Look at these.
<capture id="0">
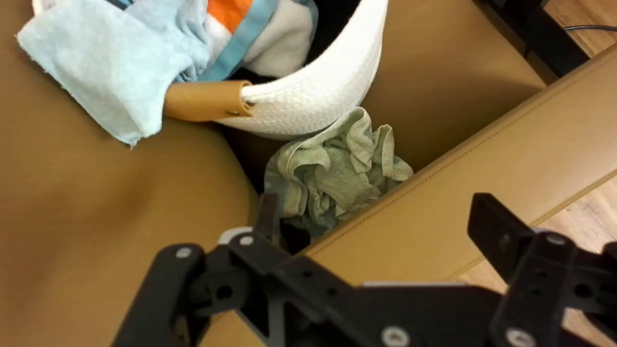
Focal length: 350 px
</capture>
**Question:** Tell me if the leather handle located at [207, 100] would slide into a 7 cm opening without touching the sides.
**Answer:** Yes

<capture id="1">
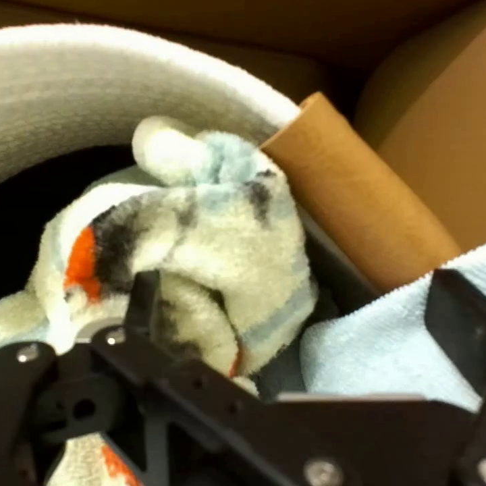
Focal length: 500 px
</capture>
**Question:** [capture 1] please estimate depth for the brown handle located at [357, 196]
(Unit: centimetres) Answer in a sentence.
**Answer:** The range from the camera to the brown handle located at [357, 196] is 15.3 cm.

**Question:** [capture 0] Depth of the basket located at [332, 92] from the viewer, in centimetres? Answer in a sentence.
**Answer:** From the look of it, the basket located at [332, 92] is 34.1 cm from the camera.

